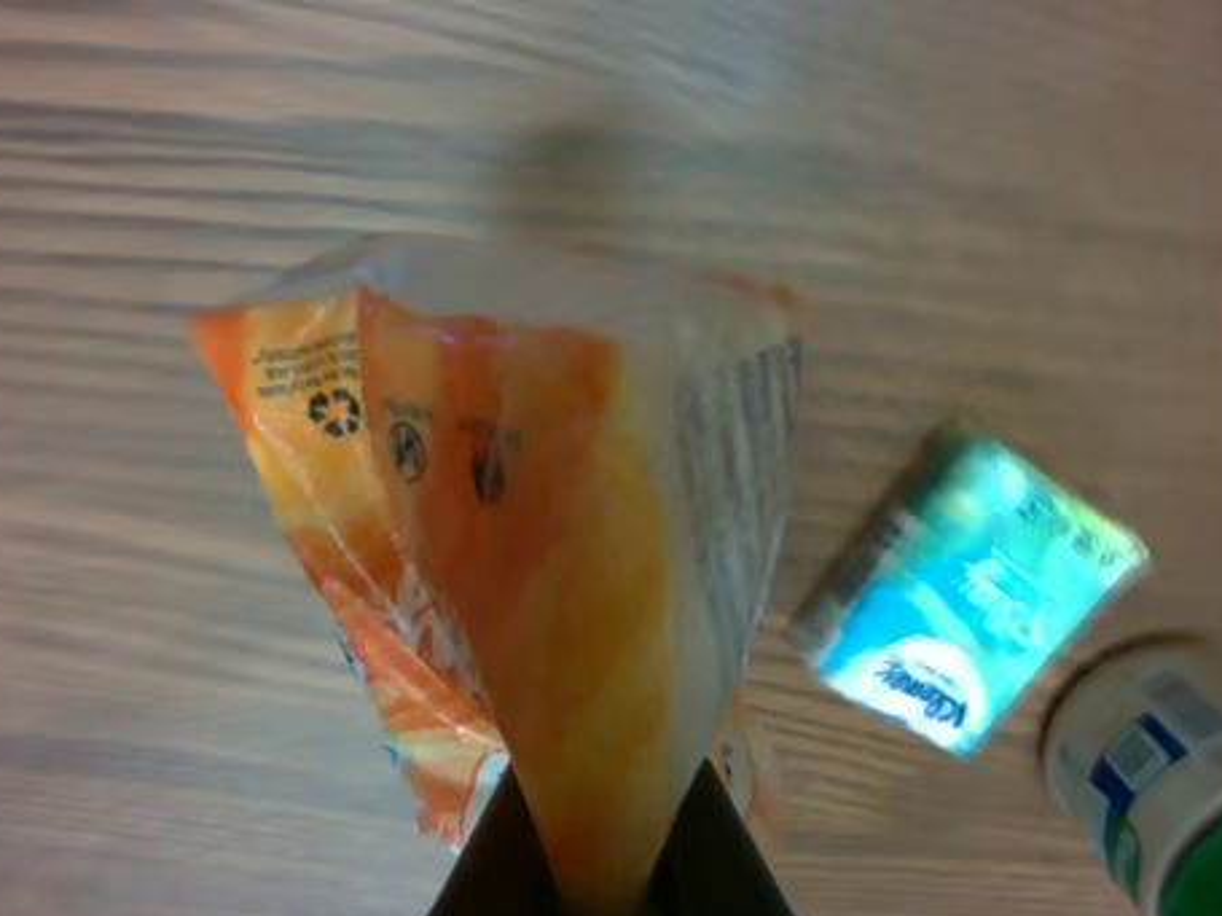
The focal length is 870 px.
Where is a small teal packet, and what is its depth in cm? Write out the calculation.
Pixel: (984, 562)
Endpoints: (878, 710), (1052, 482)
Apparent span = √((1052 - 878)² + (710 - 482)²) = 287 px
Real span ≈ 7.3 cm
Distance = focal length × real span / apparent span = 870 × 7.3 / 287 = 22.1 cm
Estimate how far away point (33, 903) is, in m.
0.260
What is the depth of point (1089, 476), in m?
0.237
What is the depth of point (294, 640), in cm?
23.5
